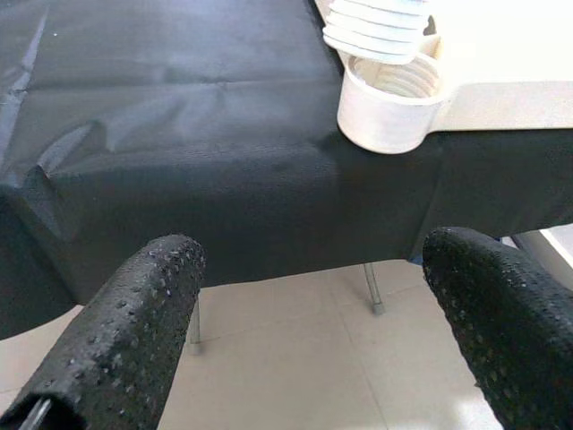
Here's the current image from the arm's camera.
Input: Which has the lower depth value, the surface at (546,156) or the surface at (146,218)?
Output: surface at (146,218)
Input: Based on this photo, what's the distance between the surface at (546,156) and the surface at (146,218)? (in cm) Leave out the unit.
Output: 31.0
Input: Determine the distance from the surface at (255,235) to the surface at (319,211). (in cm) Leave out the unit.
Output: 5.1
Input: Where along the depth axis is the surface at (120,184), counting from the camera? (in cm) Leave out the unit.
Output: 23.8
